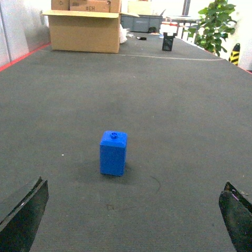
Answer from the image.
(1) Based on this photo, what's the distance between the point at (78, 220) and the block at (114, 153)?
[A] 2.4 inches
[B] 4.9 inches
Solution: B
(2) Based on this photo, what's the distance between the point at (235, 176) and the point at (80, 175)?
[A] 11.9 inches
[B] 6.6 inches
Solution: A
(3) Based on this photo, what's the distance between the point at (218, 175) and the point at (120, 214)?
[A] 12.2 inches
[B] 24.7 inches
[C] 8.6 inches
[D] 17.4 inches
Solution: C
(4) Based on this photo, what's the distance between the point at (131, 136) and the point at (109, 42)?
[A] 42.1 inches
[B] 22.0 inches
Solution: A
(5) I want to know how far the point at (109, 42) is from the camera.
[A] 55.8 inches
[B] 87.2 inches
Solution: A
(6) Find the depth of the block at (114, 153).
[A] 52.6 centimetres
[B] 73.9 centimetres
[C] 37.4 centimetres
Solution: C
